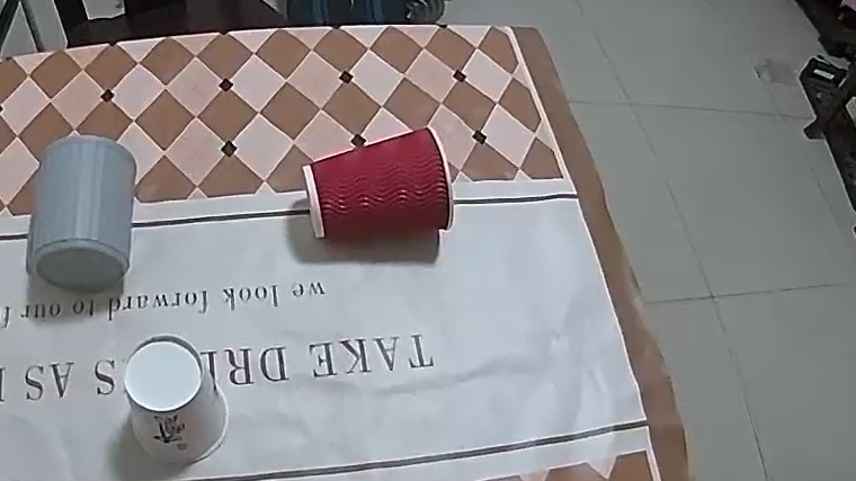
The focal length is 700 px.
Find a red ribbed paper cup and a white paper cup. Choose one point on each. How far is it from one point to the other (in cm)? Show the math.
Red ribbed paper cup: at (377, 202), depth: about 55.4 cm
White paper cup: at (175, 401), depth: about 43.6 cm
Difference in the image plane: about 19.9 cm
Depth difference = 55.4 - 43.6 = 11.8 cm
Straight-line distance = sqrt(difference in the image plane^2 + depth difference^2) = sqrt(19.9^2 + 11.8^2) = 23.1 cm
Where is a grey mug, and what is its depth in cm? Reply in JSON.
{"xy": [82, 226], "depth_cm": 50.4}
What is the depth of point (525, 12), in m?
1.905
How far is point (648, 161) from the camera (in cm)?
166.3
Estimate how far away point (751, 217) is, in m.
1.613
